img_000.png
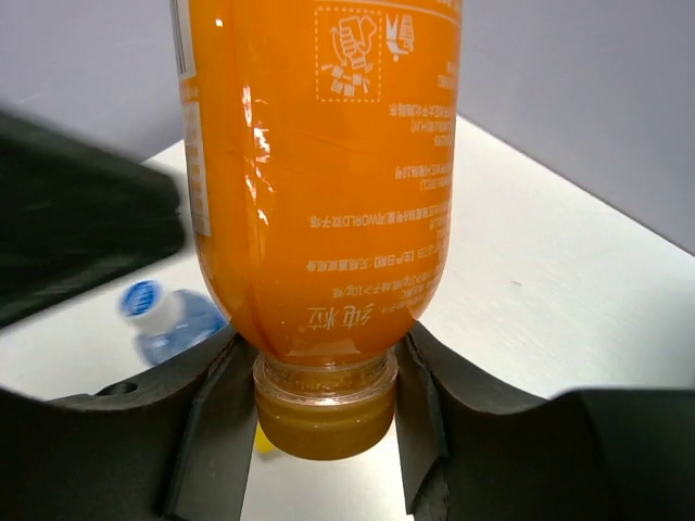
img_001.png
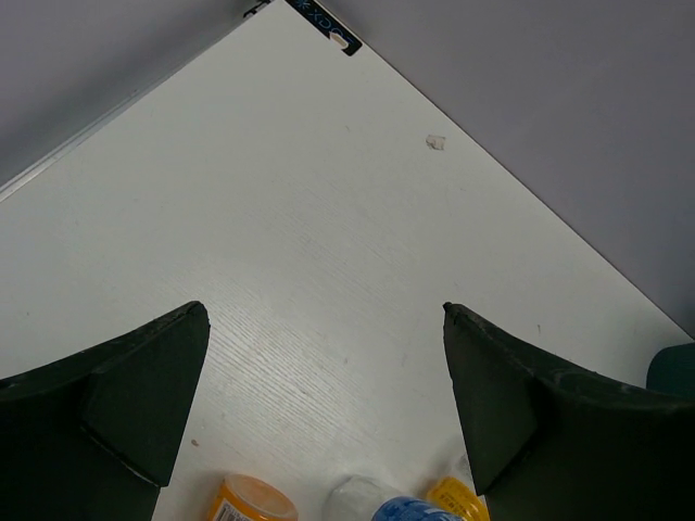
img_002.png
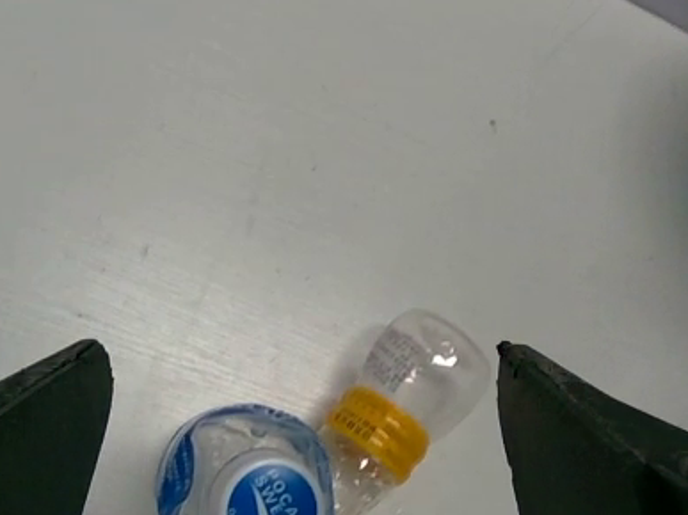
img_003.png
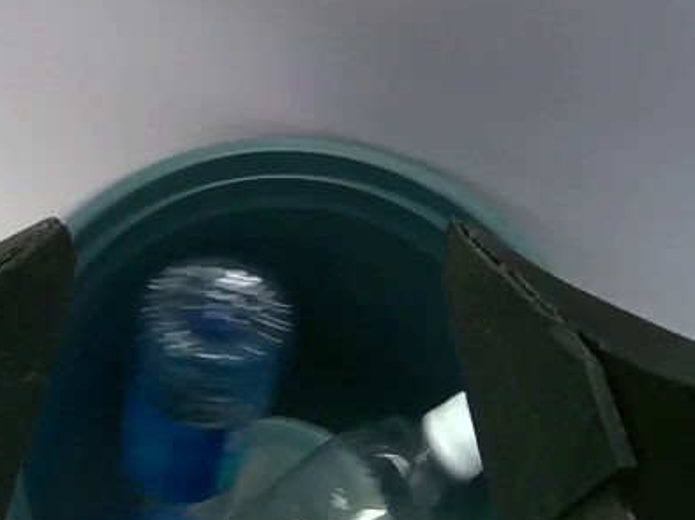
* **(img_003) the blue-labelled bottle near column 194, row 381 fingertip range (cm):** 16.8
